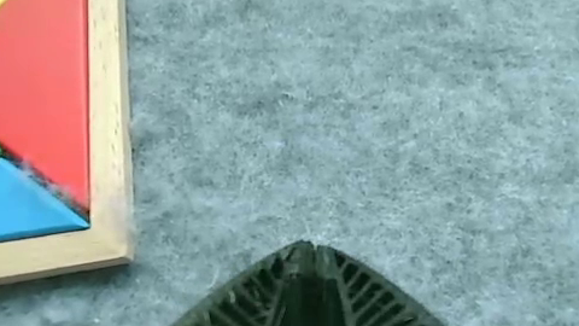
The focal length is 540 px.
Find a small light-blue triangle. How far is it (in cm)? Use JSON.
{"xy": [3, 207], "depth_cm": 14.9}
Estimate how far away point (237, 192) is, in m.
0.164
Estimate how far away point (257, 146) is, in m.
0.170
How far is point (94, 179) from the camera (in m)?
0.155
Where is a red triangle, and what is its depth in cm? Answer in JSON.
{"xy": [18, 68], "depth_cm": 16.5}
